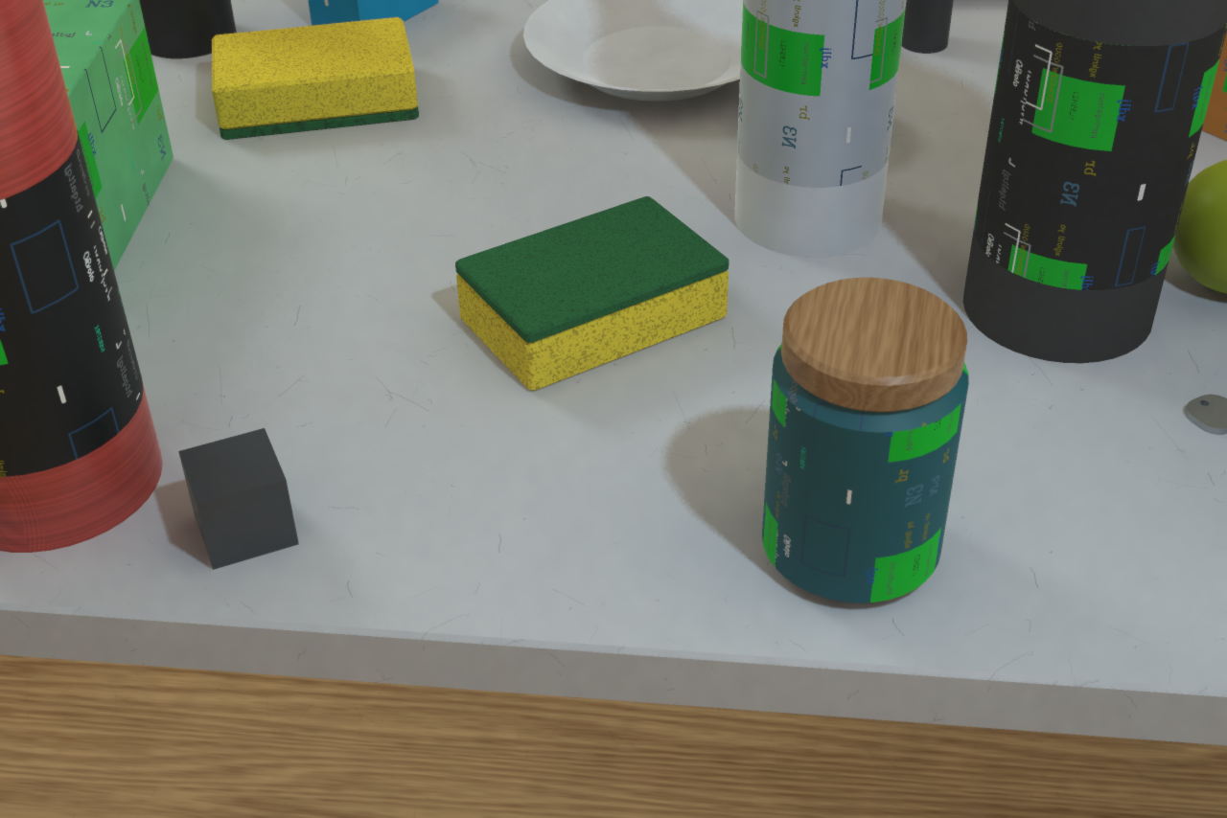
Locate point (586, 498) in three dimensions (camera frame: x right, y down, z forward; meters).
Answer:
(-0.011, 0.037, 0.630)

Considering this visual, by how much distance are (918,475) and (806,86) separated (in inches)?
9.65

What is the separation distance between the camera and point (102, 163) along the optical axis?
748mm

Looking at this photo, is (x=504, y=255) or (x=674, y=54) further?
(x=674, y=54)

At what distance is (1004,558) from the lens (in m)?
0.598

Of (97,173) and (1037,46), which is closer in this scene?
(1037,46)

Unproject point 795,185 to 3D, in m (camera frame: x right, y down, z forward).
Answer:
(0.088, -0.109, 0.744)

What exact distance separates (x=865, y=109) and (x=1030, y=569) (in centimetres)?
24.4

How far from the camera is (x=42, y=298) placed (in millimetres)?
549

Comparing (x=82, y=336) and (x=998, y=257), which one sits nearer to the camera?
(x=82, y=336)

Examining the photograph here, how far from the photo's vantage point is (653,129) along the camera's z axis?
2.866 feet

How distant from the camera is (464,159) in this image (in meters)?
0.850

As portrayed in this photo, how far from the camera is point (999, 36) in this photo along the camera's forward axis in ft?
3.153

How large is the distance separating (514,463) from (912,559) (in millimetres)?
176

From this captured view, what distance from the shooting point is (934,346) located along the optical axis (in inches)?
20.69

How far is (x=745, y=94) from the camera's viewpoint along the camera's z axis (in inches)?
29.17

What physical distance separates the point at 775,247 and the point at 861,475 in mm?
259
